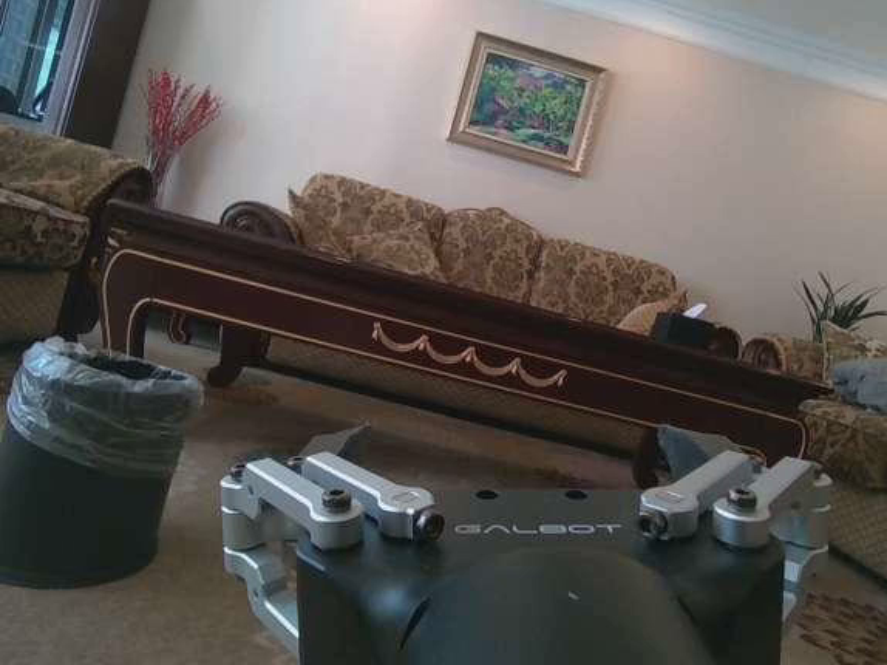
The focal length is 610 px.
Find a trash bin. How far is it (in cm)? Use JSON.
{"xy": [90, 447], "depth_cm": 76.2}
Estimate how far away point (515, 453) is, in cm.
216.4
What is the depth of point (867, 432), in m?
1.721
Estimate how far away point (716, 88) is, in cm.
357.1
